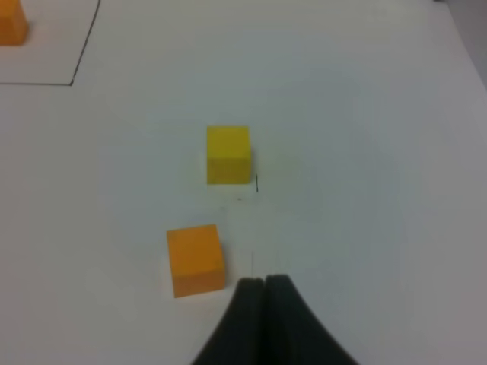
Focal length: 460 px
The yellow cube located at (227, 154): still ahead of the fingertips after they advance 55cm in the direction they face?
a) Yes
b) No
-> b) No
